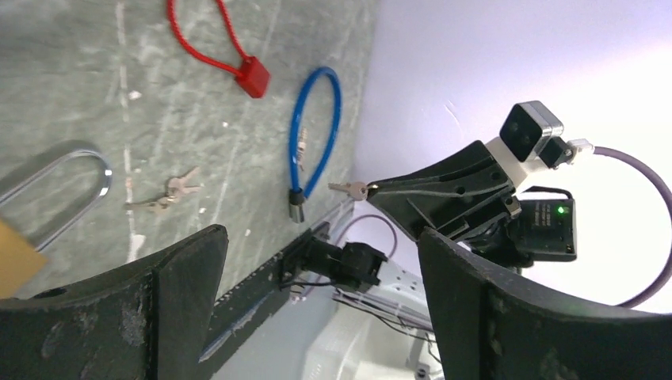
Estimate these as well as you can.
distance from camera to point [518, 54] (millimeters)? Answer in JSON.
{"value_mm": 704}
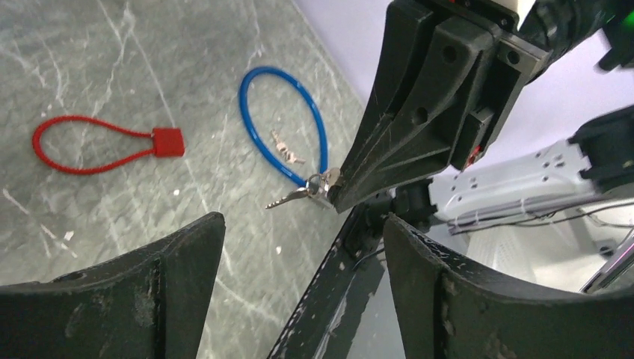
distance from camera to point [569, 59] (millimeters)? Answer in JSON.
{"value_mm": 578}
